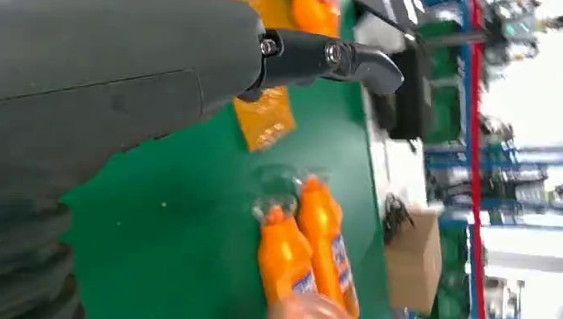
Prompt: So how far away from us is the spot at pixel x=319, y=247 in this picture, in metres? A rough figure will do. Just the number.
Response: 0.56

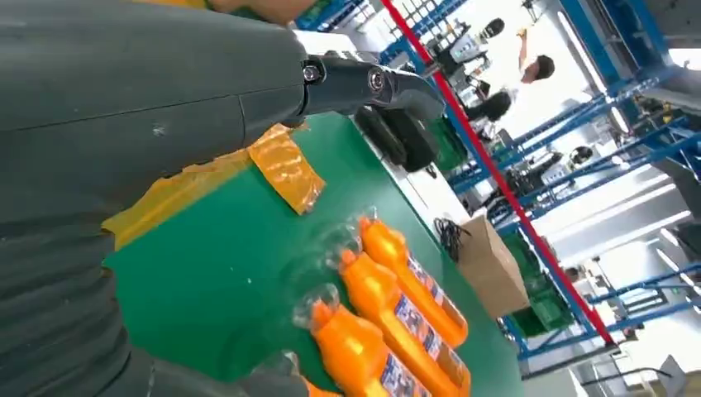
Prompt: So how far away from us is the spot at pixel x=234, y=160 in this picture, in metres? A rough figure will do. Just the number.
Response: 0.48

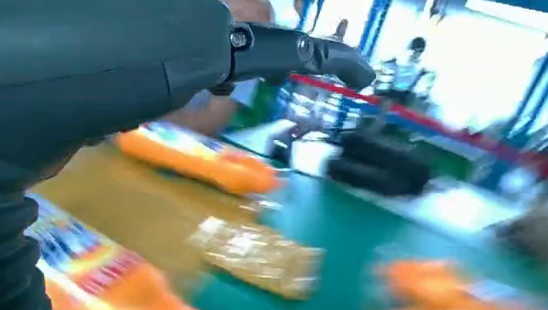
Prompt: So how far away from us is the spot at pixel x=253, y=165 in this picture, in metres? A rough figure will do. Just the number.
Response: 0.60

